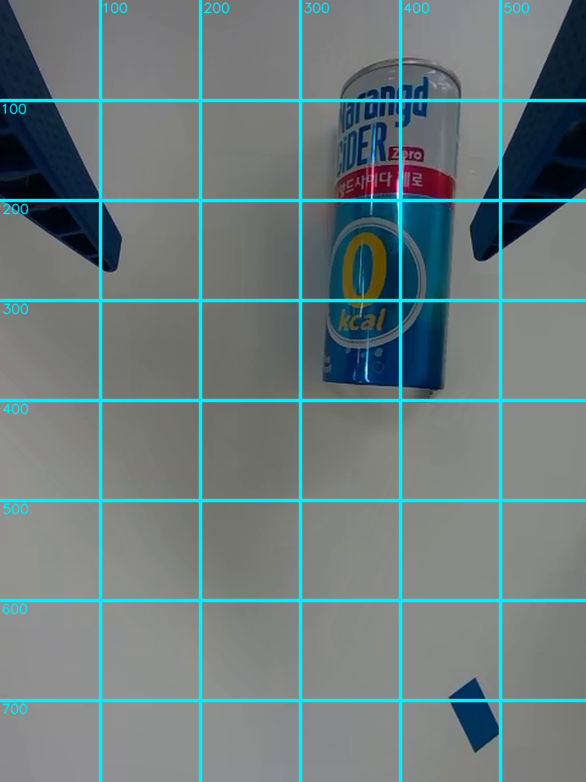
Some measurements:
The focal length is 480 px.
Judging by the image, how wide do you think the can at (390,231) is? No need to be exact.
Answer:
approx. 0.05 m
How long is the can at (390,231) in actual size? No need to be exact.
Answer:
approx. 0.13 m
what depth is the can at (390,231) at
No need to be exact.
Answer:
approx. 0.19 m
